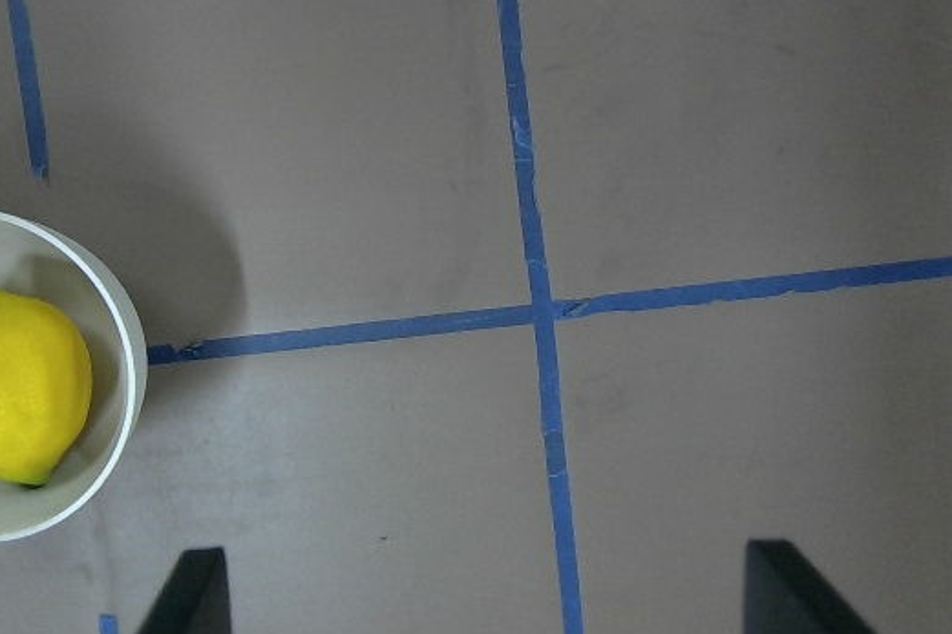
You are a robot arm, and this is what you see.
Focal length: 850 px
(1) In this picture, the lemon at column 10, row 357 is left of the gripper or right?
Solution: left
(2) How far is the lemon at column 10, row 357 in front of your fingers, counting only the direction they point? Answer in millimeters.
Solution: 220
